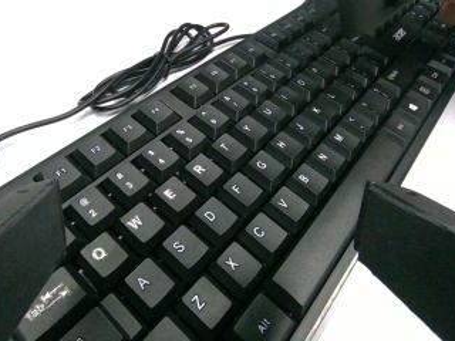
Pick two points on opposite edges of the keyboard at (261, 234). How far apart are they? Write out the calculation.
Actual size ≈ 13.5 cm
Endpoints: (170, 85), (316, 323)
Size in pixels = √((316 - 170)² + (323 - 85)²) = 279 px
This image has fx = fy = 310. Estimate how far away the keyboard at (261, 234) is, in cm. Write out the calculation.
Depth = focal length × actual size / size in pixels = 310 × 13.5 / 279 = 15.0 cm
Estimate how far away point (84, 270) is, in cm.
11.4
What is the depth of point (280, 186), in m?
0.147
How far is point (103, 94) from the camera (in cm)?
17.9
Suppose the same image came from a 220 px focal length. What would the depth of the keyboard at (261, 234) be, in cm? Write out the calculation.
Depth = focal length × actual size / size in pixels = 220 × 13.5 / 279 = 10.6 cm
